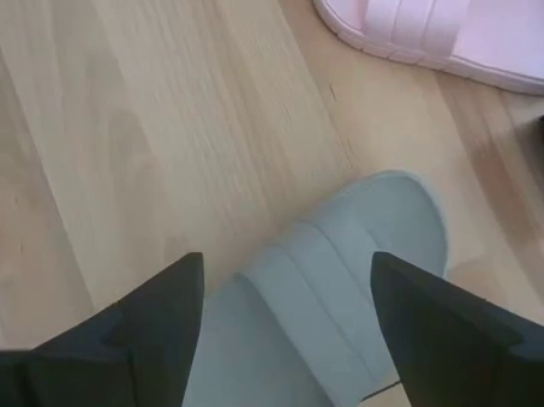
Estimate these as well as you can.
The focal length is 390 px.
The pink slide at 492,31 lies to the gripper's right.
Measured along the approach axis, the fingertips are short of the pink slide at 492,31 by two hundred fifty millimetres.
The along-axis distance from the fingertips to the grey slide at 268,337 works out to eighty-eight millimetres.
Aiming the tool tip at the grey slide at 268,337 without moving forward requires three millimetres left and one hundred millimetres down.
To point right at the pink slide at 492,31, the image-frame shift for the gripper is up.
